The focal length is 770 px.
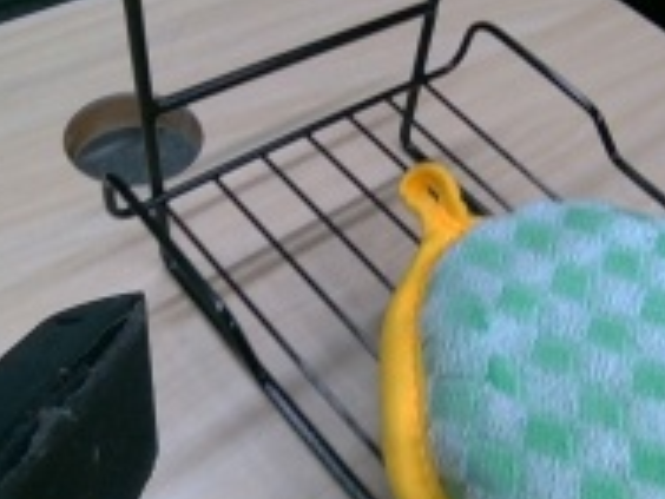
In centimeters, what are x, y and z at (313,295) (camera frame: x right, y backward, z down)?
(-0.6, -25.3, 1.5)

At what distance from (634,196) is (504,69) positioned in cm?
8.4

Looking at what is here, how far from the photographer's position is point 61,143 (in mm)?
287

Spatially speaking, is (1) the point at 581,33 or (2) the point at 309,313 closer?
(2) the point at 309,313

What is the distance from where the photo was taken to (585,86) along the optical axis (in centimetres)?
34.0

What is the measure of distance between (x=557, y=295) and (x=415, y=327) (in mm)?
35

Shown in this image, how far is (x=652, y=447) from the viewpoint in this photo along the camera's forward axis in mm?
159

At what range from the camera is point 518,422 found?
159 mm

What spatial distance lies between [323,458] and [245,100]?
15.4 centimetres

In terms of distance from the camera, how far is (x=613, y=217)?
20.1cm

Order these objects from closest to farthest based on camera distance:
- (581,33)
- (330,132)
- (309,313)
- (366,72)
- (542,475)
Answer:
(542,475)
(309,313)
(330,132)
(366,72)
(581,33)

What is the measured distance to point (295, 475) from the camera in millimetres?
214

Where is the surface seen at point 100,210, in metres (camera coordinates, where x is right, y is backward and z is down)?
(-0.078, -0.268, -0.013)

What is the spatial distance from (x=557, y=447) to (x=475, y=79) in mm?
212

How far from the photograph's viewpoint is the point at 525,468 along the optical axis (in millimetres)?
153

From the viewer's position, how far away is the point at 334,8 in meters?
0.355

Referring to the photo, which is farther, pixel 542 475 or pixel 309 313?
pixel 309 313

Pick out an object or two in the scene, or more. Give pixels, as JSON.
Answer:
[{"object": "black wire rack", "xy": [344, 192]}]
